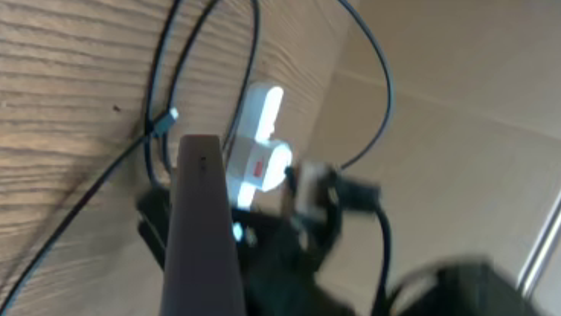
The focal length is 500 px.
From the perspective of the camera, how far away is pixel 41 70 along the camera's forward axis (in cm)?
23.1

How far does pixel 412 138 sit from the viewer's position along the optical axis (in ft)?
3.080

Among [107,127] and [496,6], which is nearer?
[107,127]

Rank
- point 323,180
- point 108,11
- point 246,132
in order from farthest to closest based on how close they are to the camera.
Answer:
point 246,132 > point 323,180 > point 108,11

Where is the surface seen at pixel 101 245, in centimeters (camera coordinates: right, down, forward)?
(-13.0, 6.3, 34.1)

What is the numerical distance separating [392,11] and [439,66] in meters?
0.130

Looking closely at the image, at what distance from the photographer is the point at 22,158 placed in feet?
0.774

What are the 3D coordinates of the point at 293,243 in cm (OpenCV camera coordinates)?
(0.6, 4.7, 27.3)

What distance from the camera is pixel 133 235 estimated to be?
0.389 m

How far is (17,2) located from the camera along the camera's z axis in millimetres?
205

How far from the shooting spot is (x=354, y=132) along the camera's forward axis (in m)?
0.963

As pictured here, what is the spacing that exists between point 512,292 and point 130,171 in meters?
0.250

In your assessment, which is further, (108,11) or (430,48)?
(430,48)

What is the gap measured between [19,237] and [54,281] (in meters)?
0.059

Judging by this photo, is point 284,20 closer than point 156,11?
No

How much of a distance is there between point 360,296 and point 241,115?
55.8 centimetres

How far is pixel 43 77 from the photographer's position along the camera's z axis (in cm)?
23.4

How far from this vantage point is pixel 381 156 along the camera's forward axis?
951 millimetres

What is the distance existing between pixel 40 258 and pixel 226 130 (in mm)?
270

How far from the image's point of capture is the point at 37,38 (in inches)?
8.77

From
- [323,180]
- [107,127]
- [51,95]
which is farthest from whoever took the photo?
[323,180]

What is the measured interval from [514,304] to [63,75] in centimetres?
26.4

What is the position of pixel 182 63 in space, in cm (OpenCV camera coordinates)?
(-7.3, -7.0, 36.6)
